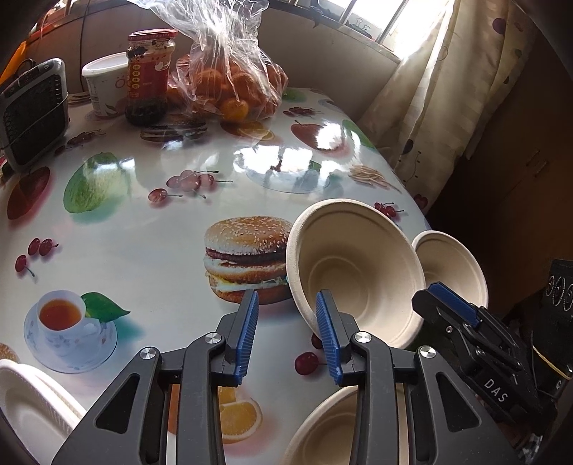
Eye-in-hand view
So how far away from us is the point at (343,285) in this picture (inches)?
The camera is 7.6 inches from the point at (343,285).
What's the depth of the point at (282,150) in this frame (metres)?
Looks like 0.281 metres.
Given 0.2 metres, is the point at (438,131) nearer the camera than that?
No
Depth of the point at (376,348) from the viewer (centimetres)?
6.9 centimetres from the camera.
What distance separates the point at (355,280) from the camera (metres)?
The point at (355,280) sits about 0.199 metres away.
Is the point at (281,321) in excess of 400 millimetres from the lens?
No
